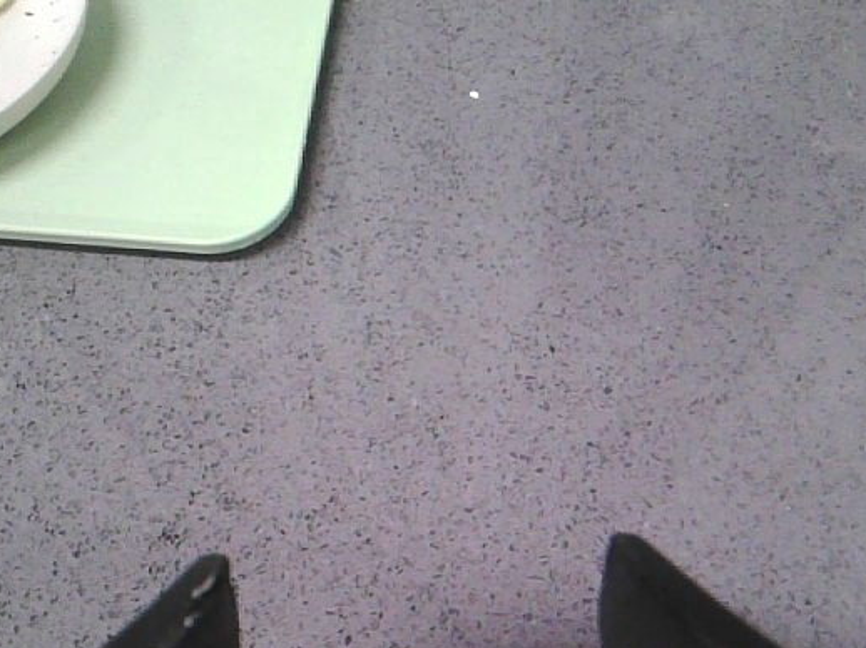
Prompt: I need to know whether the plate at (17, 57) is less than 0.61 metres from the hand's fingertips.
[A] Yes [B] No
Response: A

